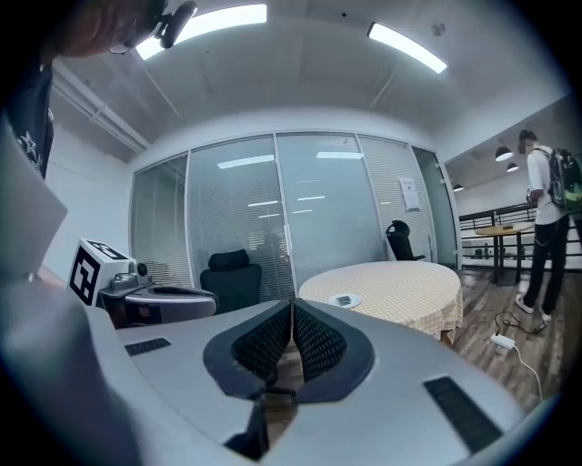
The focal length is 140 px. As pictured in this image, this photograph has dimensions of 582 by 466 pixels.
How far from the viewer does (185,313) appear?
11.4 cm

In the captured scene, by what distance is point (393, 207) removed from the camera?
58.73 inches

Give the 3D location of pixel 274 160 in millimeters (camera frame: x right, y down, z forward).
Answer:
(-198, -801, 1426)

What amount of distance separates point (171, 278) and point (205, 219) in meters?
0.804

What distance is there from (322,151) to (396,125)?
1684 millimetres

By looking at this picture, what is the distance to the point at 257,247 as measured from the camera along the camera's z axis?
4.417ft

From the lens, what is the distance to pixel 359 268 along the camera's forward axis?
1.096m

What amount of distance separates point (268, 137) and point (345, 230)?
1.399 m

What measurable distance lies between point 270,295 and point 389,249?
145.9cm

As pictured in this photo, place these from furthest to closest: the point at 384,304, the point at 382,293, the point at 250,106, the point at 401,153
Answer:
the point at 401,153, the point at 250,106, the point at 382,293, the point at 384,304

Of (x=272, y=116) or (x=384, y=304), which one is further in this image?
(x=272, y=116)

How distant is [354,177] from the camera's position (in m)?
1.477

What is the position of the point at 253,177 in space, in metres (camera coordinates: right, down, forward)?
(-0.417, -0.587, 1.396)

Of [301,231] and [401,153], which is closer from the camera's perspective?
[301,231]

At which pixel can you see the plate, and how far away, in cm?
(345,299), 57.4 cm

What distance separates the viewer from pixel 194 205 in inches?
52.20

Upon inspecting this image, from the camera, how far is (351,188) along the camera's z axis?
146.1cm

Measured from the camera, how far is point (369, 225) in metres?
1.443
